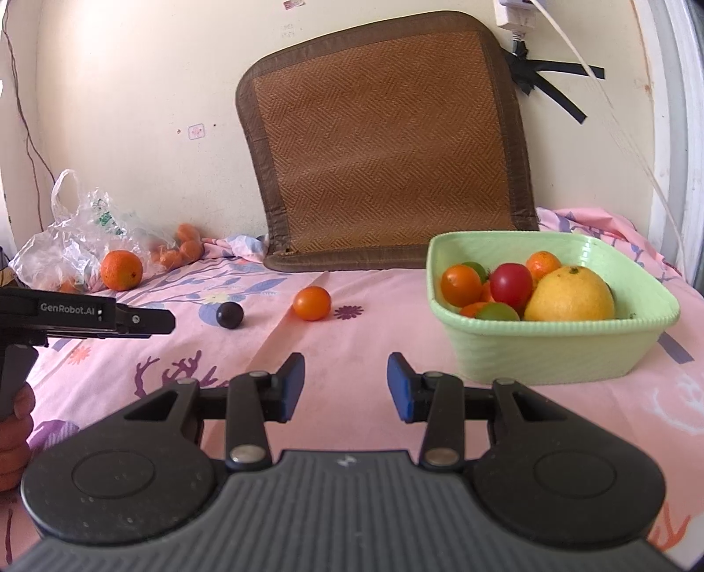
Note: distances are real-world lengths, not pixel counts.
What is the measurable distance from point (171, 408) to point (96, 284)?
49.3 centimetres

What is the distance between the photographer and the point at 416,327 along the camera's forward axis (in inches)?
9.79

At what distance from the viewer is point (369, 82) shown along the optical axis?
371 millimetres

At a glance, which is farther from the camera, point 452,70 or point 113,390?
point 452,70

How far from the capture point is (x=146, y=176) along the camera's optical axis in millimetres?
516

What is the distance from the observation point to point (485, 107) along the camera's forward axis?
1.137 feet

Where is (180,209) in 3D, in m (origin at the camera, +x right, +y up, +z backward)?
(-0.294, 0.131, -0.531)

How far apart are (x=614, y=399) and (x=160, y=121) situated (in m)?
0.685

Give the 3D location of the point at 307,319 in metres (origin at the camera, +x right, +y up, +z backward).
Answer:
(-0.030, -0.031, -0.272)

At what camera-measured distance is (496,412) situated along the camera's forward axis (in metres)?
0.076

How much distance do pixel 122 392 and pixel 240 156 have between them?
1.277ft

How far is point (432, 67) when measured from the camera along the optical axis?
0.343m

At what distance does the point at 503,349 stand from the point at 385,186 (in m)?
0.317

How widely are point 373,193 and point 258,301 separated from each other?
0.712ft

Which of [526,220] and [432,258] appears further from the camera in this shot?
[526,220]

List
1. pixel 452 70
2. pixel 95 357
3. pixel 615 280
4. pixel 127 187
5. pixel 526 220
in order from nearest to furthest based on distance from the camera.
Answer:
pixel 615 280
pixel 95 357
pixel 452 70
pixel 526 220
pixel 127 187

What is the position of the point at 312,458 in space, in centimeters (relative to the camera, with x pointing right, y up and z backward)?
(-0.6, -3.3, -5.5)

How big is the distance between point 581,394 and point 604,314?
0.049 m

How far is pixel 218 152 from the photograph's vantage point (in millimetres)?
473

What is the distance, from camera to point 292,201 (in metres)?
0.472

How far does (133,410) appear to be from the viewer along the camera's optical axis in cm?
6.6

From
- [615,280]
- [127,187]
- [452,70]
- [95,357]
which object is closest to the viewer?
[615,280]
